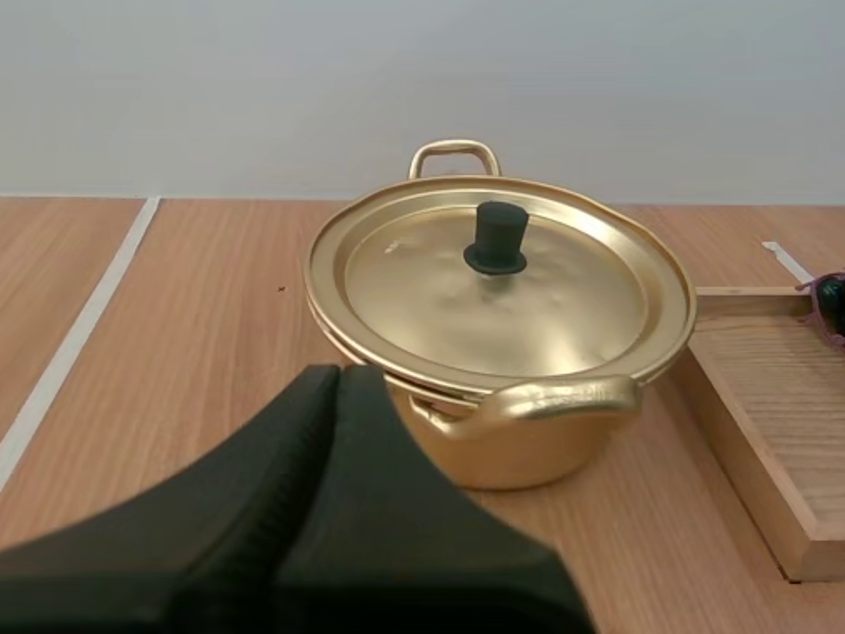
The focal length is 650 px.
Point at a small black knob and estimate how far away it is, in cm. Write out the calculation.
Pixel: (495, 254)
Endpoints: (494, 274), (497, 203)
Size in pixels = √((497 - 494)² + (274 - 203)²) = 71 px
Physical size ≈ 3.0 cm
Distance from the camera = focal length × physical size / size in pixels = 650 × 3.0 / 71 = 27.5 cm
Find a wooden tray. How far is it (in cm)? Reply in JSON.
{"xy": [822, 442], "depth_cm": 29.1}
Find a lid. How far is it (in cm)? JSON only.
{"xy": [474, 284], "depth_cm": 26.6}
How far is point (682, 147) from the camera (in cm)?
48.5
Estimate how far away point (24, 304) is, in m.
0.364
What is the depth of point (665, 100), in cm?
46.6
